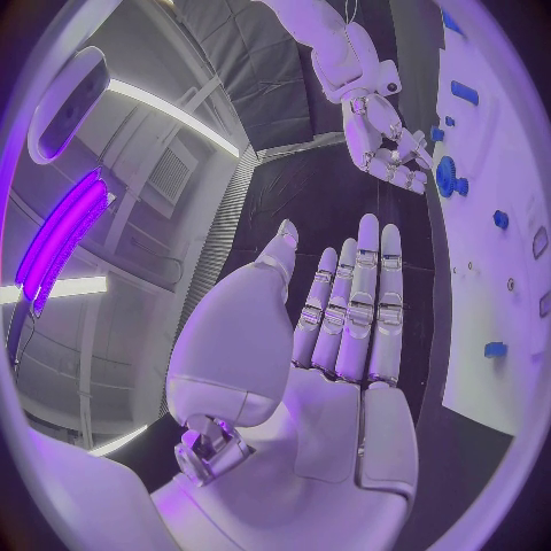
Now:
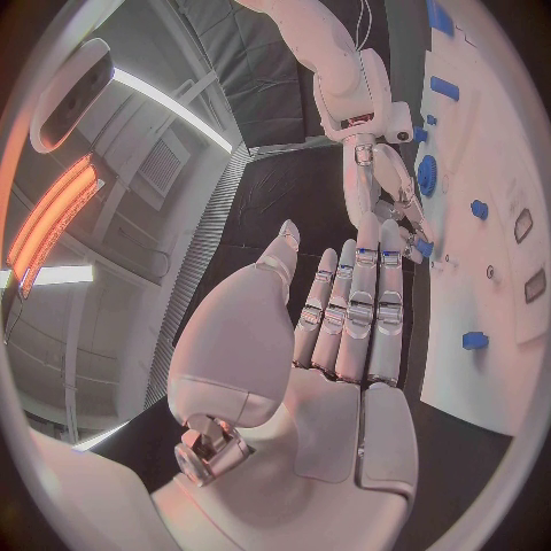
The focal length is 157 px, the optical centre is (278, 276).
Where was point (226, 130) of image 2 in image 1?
[232, 134]
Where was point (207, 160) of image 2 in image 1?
[215, 165]
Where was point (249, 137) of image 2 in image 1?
[256, 140]
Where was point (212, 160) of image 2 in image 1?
[220, 165]
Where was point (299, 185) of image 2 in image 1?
[309, 186]
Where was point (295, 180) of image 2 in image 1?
[305, 181]
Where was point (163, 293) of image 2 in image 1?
[177, 299]
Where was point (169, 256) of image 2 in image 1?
[181, 263]
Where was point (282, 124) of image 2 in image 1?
[289, 125]
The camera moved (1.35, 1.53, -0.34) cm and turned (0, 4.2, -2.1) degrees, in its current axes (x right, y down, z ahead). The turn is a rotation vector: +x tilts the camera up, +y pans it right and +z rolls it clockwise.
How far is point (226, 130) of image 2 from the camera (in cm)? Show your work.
Match in image 1: (232, 134)
Lens distortion: too large to triangulate
Depth ~ 201.5 cm
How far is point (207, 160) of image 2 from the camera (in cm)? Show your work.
Match in image 1: (215, 165)
Lens distortion: too large to triangulate
Depth ~ 188.5 cm
